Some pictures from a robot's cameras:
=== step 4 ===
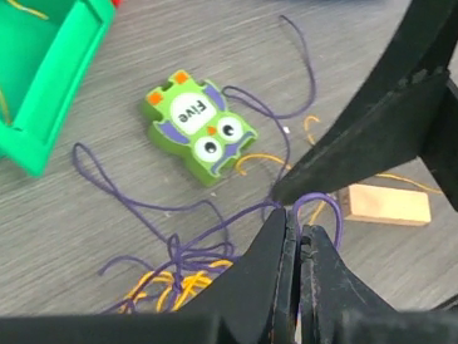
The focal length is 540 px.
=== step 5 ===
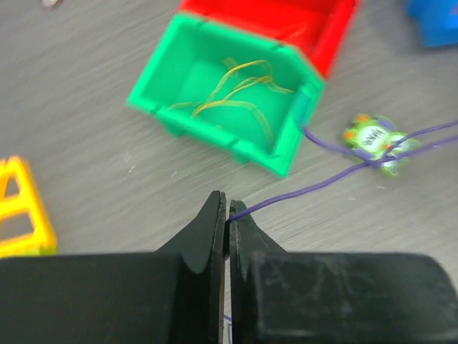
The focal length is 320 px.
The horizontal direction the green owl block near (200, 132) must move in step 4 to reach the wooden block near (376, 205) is right.
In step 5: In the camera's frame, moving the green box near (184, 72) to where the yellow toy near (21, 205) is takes 20.0 cm left, 16.7 cm down and 1.4 cm back.
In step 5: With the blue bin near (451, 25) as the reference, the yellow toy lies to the left in the picture.
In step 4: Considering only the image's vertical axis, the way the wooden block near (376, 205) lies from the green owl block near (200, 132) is down.
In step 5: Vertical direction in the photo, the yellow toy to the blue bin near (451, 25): up.
